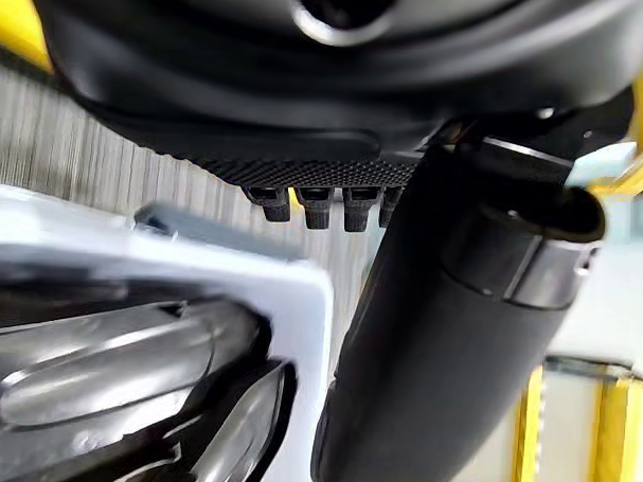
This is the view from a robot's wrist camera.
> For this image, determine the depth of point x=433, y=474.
I'd say 6.3 cm.
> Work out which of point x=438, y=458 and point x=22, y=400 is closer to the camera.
I'd say point x=438, y=458.
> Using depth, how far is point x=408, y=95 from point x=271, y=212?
Roughly 11.9 cm.
